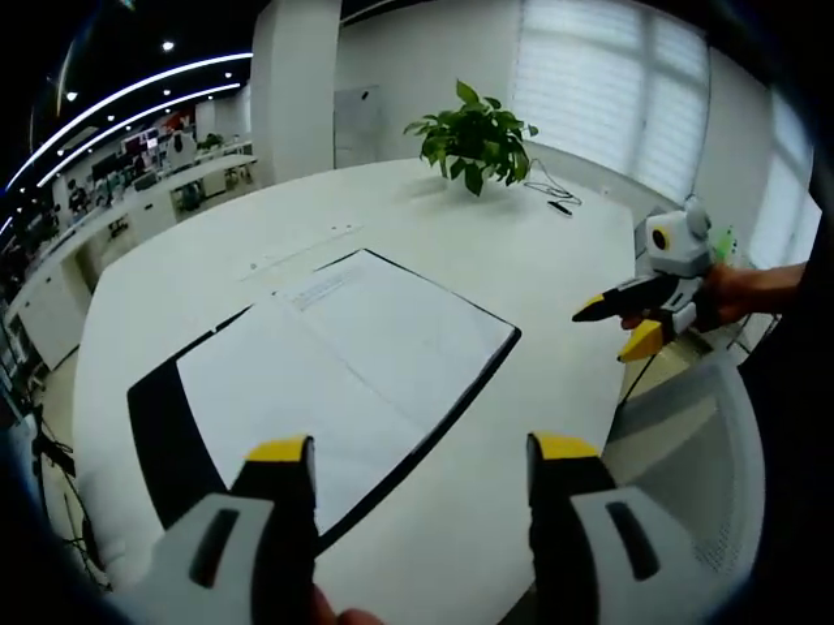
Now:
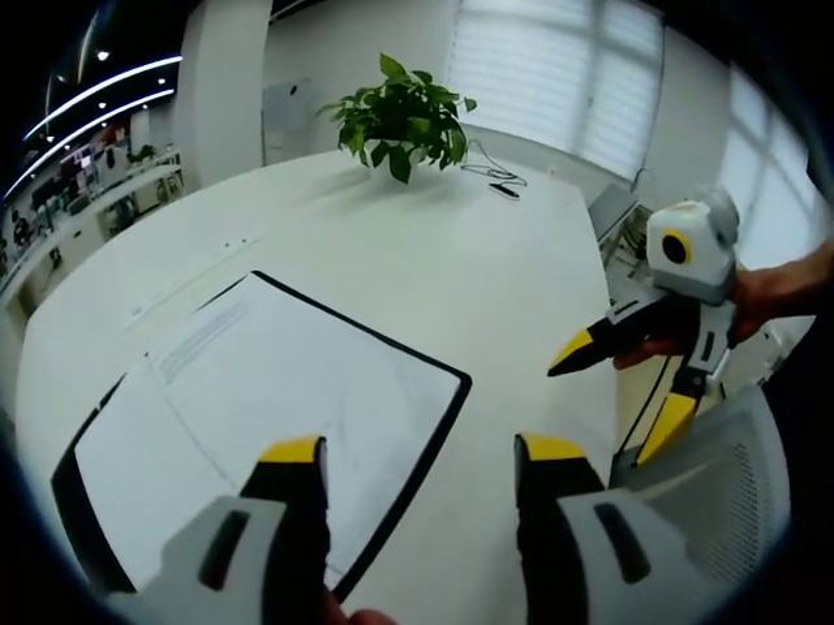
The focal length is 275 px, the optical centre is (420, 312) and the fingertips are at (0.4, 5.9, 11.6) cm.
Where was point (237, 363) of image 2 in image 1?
[362, 304]
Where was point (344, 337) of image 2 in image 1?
[437, 297]
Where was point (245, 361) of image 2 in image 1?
[368, 303]
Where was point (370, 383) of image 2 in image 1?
[456, 322]
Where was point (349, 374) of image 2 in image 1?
[443, 316]
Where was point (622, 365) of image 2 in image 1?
[627, 326]
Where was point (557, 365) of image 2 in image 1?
[578, 313]
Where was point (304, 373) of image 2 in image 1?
[412, 313]
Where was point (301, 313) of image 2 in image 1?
[407, 279]
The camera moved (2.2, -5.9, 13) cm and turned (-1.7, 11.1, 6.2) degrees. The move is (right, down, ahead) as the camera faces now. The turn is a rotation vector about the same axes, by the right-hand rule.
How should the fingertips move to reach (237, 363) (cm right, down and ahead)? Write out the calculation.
Same point in image 1: (362, 304)
Lens distortion: too large to triangulate
Estimated depth ≈ 21.2 cm
Right of the camera ≈ -17.0 cm
Down from the camera ≈ 4.8 cm
Offset = (right, down, depth) − fingertips = (-17.0, 4.8, 21.2) − (0.4, 5.9, 11.6) = (-17.4, -1.1, 9.6) cm
Between the fingers? no
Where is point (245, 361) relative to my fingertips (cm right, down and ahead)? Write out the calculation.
Same point in image 1: (368, 303)
Lens distortion: too large to triangulate
Estimated depth ≈ 21.6 cm
Right of the camera ≈ -16.3 cm
Down from the camera ≈ 4.5 cm
Offset = (right, down, depth) − fingertips = (-16.3, 4.5, 21.6) − (0.4, 5.9, 11.6) = (-16.7, -1.4, 10.0) cm
Between the fingers? no
